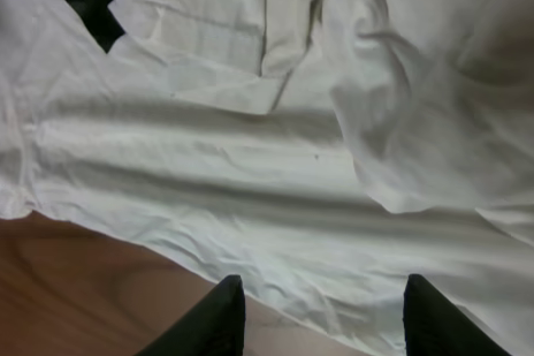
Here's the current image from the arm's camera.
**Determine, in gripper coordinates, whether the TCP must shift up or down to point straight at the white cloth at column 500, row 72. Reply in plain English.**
In the gripper's own frame, the vertical direction toward the white cloth at column 500, row 72 is up.

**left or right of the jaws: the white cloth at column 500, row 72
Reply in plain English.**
The lateral correction needed for the white cloth at column 500, row 72 is to the right.

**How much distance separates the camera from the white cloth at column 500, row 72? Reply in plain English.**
The estimated depth of the white cloth at column 500, row 72 from the camera is 178 millimetres.

